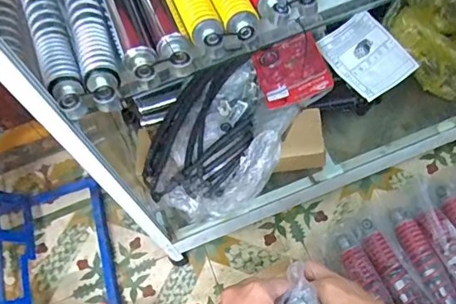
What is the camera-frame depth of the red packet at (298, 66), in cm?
95.6
